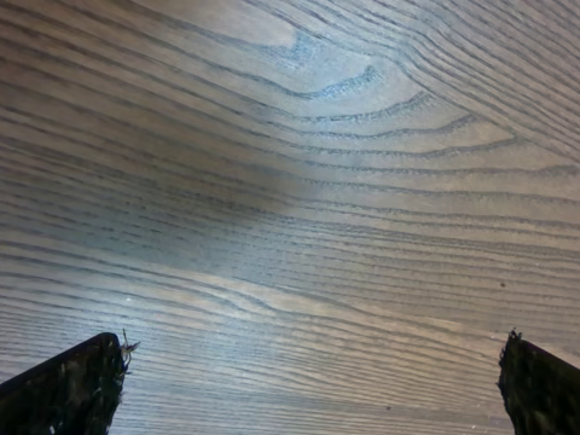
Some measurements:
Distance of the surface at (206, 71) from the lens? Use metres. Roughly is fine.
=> 0.17
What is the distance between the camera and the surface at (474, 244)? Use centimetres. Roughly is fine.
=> 23
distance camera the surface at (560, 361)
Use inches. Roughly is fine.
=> 3
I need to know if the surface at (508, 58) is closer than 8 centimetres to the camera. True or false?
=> False
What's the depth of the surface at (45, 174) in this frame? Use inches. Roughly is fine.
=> 7
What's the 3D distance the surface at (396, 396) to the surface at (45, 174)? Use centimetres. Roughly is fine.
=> 24
